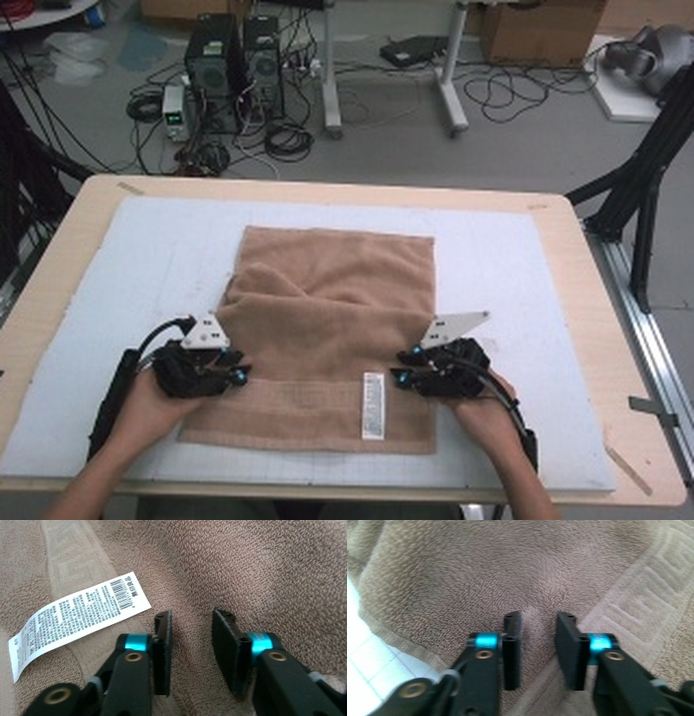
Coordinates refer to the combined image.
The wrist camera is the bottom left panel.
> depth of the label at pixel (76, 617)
5.2 in
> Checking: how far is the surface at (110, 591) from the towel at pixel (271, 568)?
4.3 in
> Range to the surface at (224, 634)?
3.5 in
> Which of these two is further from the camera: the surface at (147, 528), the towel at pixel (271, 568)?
The surface at (147, 528)
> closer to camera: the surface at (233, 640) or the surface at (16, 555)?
The surface at (233, 640)
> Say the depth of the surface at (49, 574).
5.8 in
